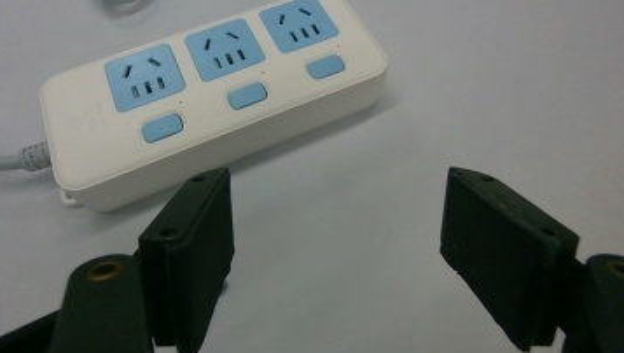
(1) Of pixel 425,325 and pixel 542,117, is the latter farther from the camera?
Solution: Yes
(2) how far is pixel 425,325 from pixel 91,56 in real life
Solution: 241mm
(3) Depth estimate for pixel 91,56, please.
Solution: 231mm
(4) From pixel 603,72, how far is pixel 137,172?
Solution: 272mm
